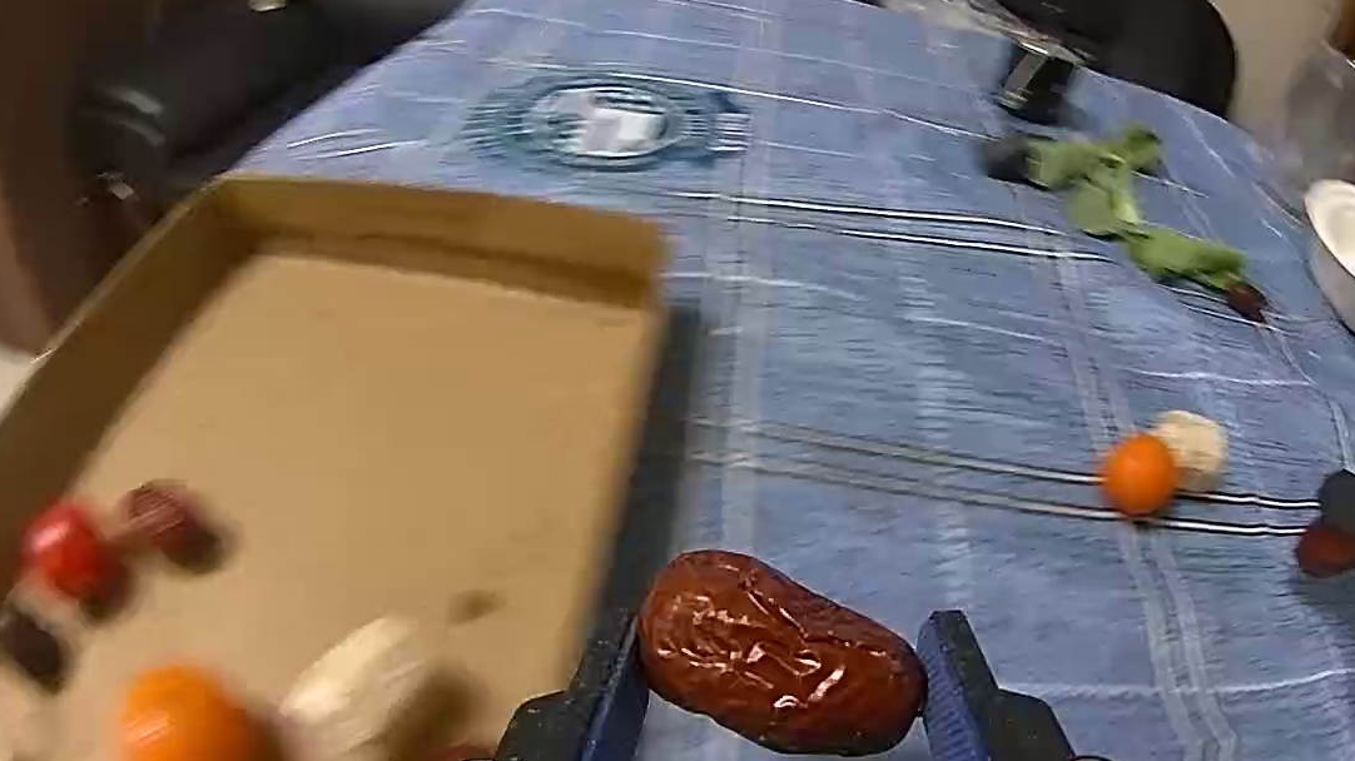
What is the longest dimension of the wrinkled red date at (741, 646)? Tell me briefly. I'd guess 0.044m.
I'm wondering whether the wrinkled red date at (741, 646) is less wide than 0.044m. yes
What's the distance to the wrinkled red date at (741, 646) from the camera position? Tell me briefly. The wrinkled red date at (741, 646) sits about 0.108m away.
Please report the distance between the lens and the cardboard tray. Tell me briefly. It's roughly 0.237m from the lens.
